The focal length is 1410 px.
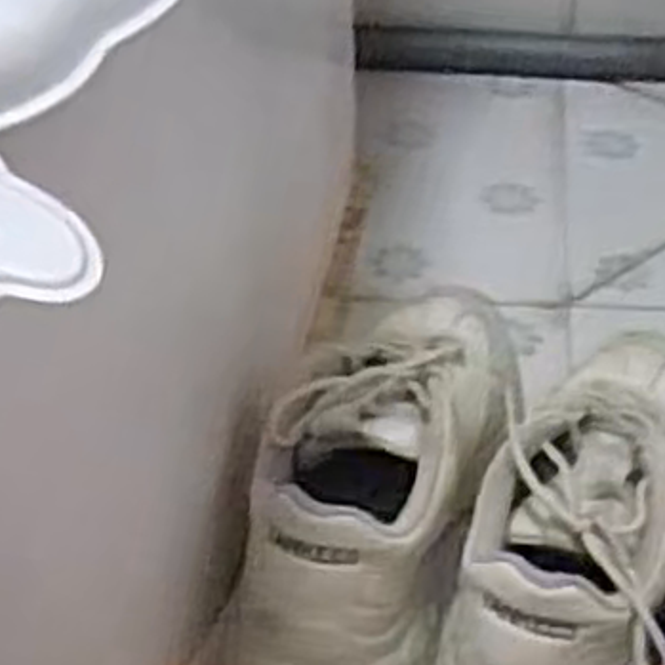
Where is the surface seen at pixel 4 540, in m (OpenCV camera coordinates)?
(-0.155, 0.099, 0.676)

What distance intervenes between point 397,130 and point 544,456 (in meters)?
0.45

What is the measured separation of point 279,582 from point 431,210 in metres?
0.41

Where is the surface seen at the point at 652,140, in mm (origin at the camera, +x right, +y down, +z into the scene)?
(240, -144, 1050)

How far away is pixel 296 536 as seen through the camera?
2.054 feet

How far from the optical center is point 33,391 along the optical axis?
2.199 ft

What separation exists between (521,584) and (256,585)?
4.97 inches

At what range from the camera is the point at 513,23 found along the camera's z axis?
1.11 meters

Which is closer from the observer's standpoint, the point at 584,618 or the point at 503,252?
the point at 584,618

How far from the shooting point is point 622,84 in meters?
1.11

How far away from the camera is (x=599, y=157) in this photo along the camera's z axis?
1.03m

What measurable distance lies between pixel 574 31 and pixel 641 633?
62.6 centimetres

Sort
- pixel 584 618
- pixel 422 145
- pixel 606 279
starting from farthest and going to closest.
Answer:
pixel 422 145
pixel 606 279
pixel 584 618

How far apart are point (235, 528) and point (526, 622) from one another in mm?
215

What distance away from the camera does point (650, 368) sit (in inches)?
29.55

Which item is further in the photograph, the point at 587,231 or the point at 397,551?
the point at 587,231

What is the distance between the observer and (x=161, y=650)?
73.4cm

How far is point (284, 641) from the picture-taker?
0.65 m

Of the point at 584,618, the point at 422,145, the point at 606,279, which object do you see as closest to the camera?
the point at 584,618

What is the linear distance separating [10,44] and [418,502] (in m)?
0.35

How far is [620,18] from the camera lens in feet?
3.61

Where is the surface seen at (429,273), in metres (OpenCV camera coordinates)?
(0.065, -0.039, 0.934)
